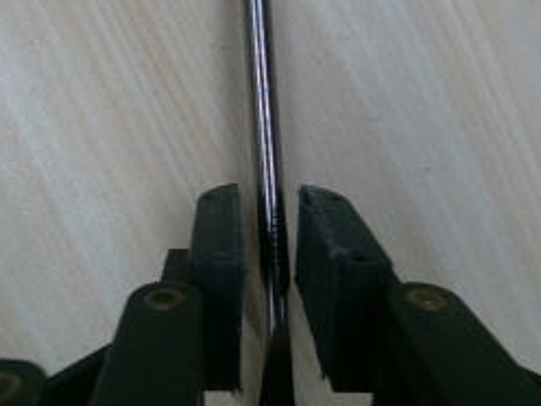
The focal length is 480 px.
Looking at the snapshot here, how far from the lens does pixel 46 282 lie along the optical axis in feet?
0.371

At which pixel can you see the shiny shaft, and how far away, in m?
(267,99), 0.116 m

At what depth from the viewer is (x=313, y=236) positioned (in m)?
0.087

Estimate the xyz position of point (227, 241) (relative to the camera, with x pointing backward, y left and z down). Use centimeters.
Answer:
(-7.8, 0.7, 0.6)

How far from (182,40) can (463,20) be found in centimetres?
7.3

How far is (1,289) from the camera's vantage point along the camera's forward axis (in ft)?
0.366

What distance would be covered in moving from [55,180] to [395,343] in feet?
0.287

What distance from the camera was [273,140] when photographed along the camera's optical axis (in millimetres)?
111

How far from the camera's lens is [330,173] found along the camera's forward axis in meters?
0.123

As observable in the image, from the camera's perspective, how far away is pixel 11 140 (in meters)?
0.112

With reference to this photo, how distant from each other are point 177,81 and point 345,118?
4.4 centimetres

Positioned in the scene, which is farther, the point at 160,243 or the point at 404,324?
the point at 160,243

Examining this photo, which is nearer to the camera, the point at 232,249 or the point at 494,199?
the point at 232,249

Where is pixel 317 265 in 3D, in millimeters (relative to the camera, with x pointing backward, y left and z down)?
(-84, -8, 11)

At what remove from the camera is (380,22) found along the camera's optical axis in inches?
4.89

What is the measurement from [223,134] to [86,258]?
0.152 feet

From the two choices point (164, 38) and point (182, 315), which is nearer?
point (182, 315)

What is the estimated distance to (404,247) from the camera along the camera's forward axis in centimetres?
12.6
